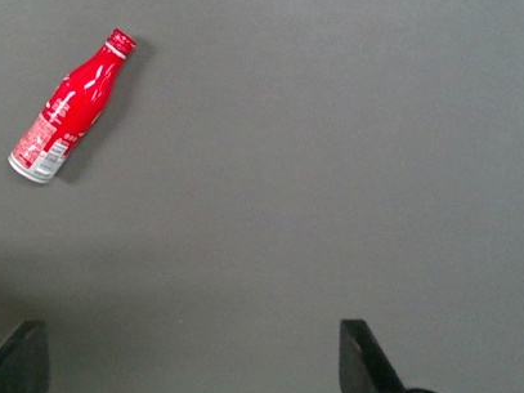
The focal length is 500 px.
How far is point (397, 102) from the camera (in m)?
0.564
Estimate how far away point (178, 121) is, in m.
0.568
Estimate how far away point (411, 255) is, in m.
0.587
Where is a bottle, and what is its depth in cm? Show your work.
Pixel: (80, 97)
Edge pixels: (23, 176), (127, 35)
Apparent size = √((127 − 23)² + (176 − 35)²) = 175 px
True size ≈ 18.5 cm
Distance = focal length × true size ÷ apparent size = 500 × 18.5 ÷ 175 = 52.9 cm
